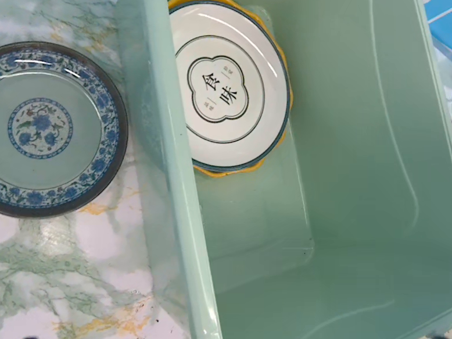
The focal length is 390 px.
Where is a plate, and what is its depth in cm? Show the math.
Pixel: (31, 111)
Edge pixels: (33, 42), (33, 216)
Apparent span = 216 - 42 = 174 px
Actual span ~ 15.0 cm
Distance from the camera = focal length * actual span / apparent span = 390 * 15.0 / 174 = 33.6 cm
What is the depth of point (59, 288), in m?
0.353
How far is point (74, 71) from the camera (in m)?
0.385
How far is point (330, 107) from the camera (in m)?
0.434
